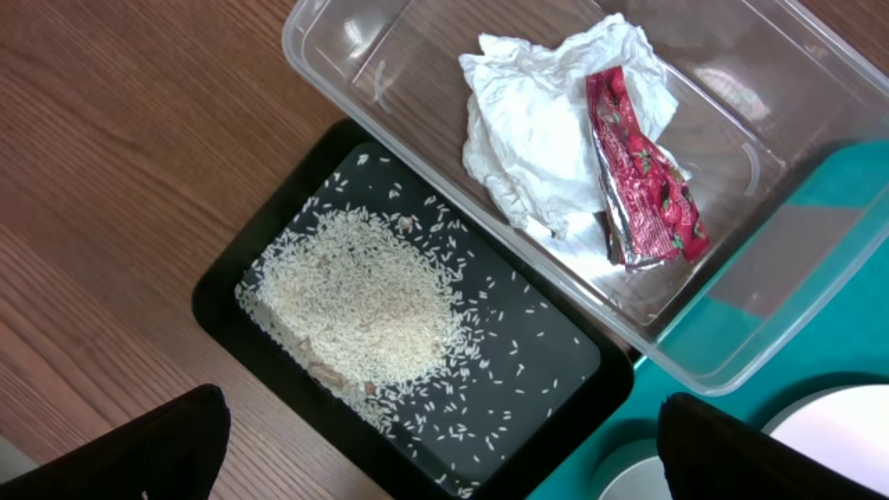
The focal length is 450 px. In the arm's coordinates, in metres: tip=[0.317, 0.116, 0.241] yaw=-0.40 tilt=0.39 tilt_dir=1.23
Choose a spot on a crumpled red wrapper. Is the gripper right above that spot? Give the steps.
Crumpled red wrapper: pixel (642, 175)
Where the gripper would land: (452, 275)
Error right in the picture: about 0.119 m
Error up in the picture: about 0.071 m
Picture right, in the arm's axes = (cos(yaw), sin(yaw)) = (cos(-0.40), sin(-0.40)) = (0.921, -0.389)
Picture up, in the arm's axes = (-sin(yaw), cos(yaw)) = (0.389, 0.921)
Move = error right * picture right + error up * picture up = 0.119 * (0.921, -0.389) + 0.071 * (0.389, 0.921) = (0.137, 0.019) m
Target = tip + move = (0.317, 0.116) + (0.137, 0.019) = (0.454, 0.135) m
Length of the move = sqrt(0.137^2 + 0.019^2) = 0.138 m
Lined up (within 0.02 m)? 0.138 >= 0.02, so no
